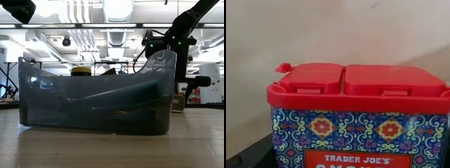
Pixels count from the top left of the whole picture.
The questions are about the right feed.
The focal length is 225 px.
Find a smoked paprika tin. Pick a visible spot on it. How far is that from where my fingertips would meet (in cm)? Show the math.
Where the fingertips would meet: at (358, 137), depth ≈ 10.9 cm
Smoked paprika tin: at (362, 147), depth ≈ 7.3 cm
Forward = object depth - fingertip depth = 7.3 - 10.9 = -3.6 cm
Right of the fingertips ≈ -0.2 cm
Down from the fingertips ≈ -0.3 cm
Total distance = √(forward² + right² + down²) = √((-3.6)² + (-0.2)² + (-0.3)²) = 3.6 cm
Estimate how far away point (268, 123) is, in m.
0.14
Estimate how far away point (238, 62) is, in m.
0.13
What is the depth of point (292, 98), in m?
0.07
